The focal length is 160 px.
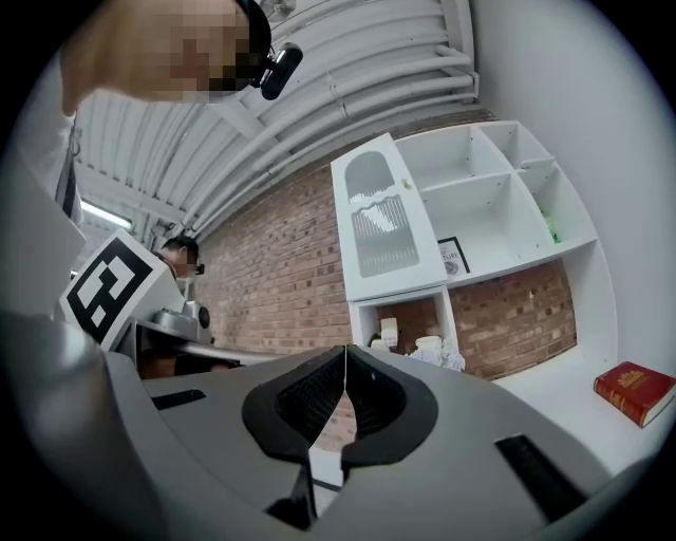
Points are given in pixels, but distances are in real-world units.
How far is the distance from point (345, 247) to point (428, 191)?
1.132 ft

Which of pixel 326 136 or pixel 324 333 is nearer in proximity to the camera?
pixel 324 333

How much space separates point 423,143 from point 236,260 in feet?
5.562

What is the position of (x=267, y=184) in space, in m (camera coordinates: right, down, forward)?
(-0.780, -0.856, 1.438)

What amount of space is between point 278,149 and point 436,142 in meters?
1.135

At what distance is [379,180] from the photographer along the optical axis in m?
0.537

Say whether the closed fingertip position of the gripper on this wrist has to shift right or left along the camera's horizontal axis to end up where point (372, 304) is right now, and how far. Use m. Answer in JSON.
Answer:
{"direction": "right", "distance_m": 0.094}

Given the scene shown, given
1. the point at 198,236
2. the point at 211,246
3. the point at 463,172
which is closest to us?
the point at 463,172

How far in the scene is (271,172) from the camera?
1.254 m

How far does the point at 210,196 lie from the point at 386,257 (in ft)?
7.023

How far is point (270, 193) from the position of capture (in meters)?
1.400

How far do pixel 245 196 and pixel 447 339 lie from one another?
2.059m

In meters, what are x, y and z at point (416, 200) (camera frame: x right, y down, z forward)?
(0.227, -0.211, 0.452)

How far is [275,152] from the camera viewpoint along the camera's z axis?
1.074 metres

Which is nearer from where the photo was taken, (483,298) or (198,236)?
(483,298)

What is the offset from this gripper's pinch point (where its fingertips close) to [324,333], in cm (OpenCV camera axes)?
(-9.8, 30.8, 73.2)

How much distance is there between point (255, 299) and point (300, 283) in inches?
18.38

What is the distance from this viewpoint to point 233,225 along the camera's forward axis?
5.195 feet

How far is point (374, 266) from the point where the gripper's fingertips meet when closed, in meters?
0.390

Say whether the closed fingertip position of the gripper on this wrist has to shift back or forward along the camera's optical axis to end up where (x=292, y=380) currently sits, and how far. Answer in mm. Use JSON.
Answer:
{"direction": "back", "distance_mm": 50}

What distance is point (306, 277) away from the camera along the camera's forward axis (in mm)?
973

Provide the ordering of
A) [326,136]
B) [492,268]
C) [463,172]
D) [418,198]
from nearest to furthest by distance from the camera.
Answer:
1. [492,268]
2. [418,198]
3. [463,172]
4. [326,136]

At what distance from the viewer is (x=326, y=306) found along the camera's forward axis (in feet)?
2.859

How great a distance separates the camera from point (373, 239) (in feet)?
1.647

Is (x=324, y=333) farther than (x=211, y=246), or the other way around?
(x=211, y=246)

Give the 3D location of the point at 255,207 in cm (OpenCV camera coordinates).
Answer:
(-91.3, -62.0, 146.3)

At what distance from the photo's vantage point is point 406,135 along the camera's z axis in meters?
0.930
